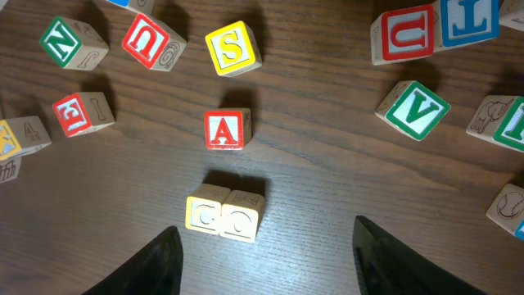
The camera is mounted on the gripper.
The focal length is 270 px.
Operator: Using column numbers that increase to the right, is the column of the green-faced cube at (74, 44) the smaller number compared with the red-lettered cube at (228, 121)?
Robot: Yes
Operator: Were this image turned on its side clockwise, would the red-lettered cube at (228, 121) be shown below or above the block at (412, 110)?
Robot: Above
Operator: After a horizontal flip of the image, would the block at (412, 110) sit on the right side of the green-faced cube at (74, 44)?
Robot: No
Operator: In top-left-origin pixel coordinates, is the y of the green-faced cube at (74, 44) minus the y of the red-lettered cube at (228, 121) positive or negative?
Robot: Negative
